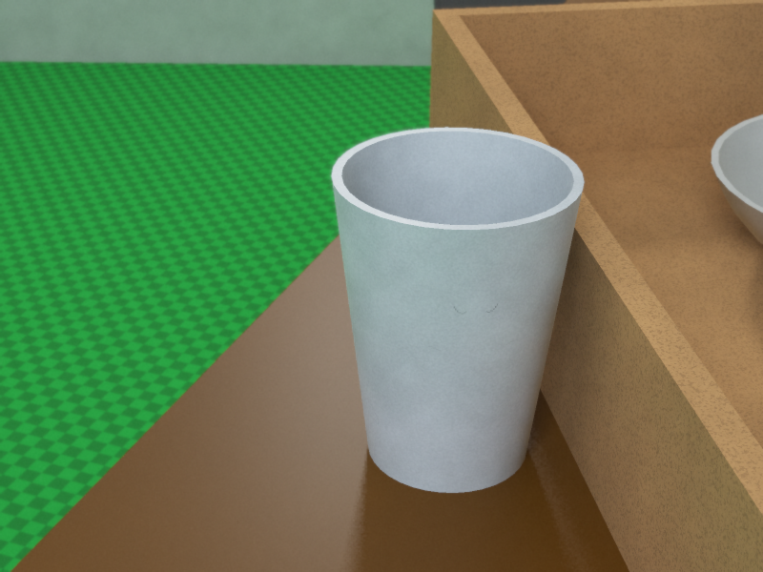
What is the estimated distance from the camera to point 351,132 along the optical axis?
2594mm

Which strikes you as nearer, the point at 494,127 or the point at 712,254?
the point at 494,127

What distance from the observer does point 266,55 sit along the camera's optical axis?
2923 millimetres

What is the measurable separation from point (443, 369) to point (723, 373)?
13.6cm

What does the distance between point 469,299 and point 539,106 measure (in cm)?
28.2

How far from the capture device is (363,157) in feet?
1.405

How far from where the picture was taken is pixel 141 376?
1.833 m

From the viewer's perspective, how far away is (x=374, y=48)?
2.914 m

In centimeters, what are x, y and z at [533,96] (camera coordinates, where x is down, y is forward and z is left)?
(-9.0, 65.0, -7.2)

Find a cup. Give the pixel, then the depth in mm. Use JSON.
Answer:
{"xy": [453, 295], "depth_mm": 390}

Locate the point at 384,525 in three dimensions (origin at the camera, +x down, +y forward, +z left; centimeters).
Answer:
(7.3, 41.9, -0.1)

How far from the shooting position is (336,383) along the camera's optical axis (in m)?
0.489

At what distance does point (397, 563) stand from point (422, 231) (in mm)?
100

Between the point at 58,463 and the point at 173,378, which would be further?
the point at 173,378

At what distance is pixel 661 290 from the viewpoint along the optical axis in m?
0.547

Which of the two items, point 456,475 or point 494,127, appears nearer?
point 456,475

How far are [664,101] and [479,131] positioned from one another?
0.249 meters

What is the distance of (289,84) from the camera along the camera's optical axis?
2.824 m
